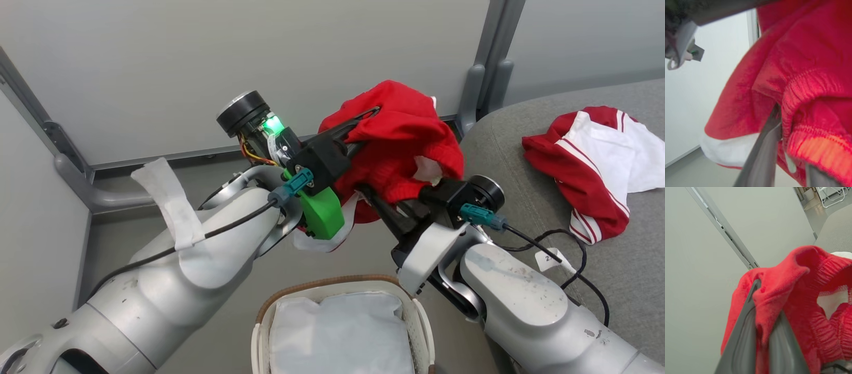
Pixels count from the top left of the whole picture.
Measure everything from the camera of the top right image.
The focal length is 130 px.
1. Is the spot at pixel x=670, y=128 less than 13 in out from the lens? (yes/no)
No.
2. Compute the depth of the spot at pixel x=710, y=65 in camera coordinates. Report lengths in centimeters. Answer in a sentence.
The distance between the lens and the spot at pixel x=710, y=65 is 61.6 cm.
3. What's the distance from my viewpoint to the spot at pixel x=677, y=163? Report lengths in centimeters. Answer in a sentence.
The spot at pixel x=677, y=163 is at a depth of 69.1 cm.
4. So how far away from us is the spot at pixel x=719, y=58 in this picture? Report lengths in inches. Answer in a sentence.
The spot at pixel x=719, y=58 has a depth from the camera of 24.7 in.
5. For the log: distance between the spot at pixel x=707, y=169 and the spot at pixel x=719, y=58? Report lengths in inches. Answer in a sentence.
The real-world distance between the spot at pixel x=707, y=169 and the spot at pixel x=719, y=58 is approximately 20.8 in.
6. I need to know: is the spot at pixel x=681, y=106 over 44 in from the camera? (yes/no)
No.
